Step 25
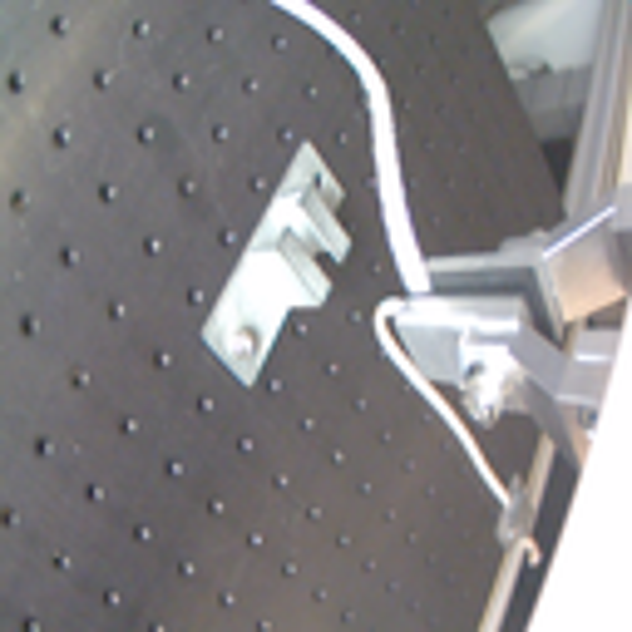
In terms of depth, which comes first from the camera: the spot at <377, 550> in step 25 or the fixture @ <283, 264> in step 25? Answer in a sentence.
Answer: Between the spot at <377, 550> in step 25 and the fixture @ <283, 264> in step 25, the lens is nearest to the fixture @ <283, 264> in step 25.
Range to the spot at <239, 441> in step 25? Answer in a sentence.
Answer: The spot at <239, 441> in step 25 lies at roughly 0.232 metres from the camera.
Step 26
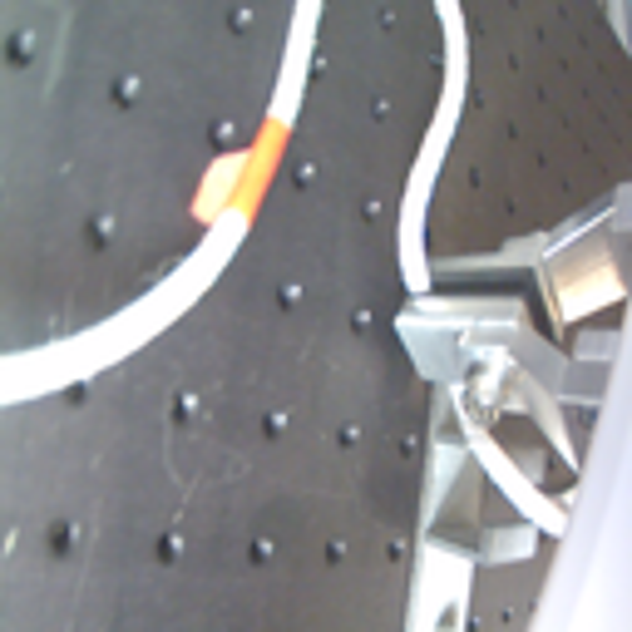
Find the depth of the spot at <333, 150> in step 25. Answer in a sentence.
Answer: The range from the camera to the spot at <333, 150> in step 25 is 0.260 metres.
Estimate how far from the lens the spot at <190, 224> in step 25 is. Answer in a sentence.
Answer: Seen from the camera, the spot at <190, 224> in step 25 lies at a depth of 0.214 metres.
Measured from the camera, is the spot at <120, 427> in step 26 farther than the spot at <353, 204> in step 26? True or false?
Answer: False
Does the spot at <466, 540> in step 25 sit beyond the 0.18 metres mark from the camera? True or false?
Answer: True
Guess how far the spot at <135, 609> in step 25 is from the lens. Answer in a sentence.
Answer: The depth of the spot at <135, 609> in step 25 is 0.198 metres.
